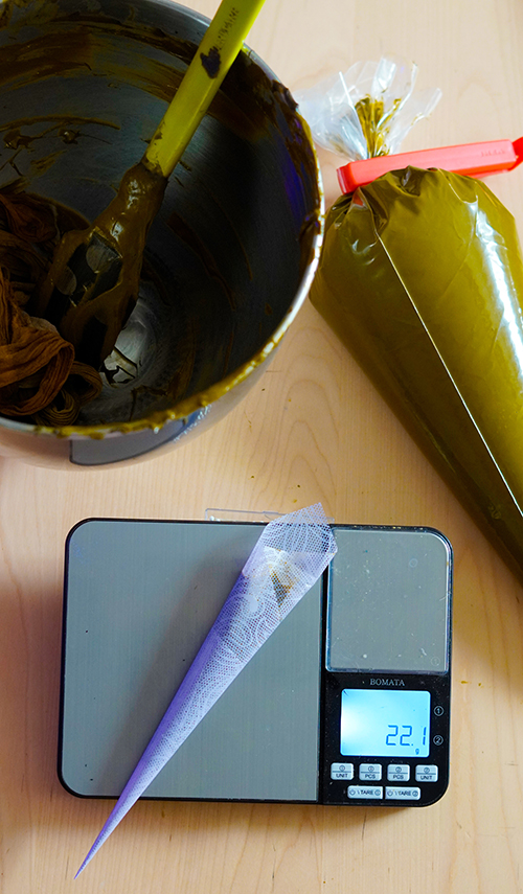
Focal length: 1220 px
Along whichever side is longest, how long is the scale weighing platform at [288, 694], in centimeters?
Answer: Roughly 19.7 cm.
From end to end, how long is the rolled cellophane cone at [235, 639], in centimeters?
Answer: Estimated 22.2 cm.
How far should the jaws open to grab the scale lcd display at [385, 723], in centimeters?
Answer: I'd say 4.5 cm.
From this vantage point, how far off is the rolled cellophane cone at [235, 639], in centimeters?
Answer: Depth: 60.9 cm.
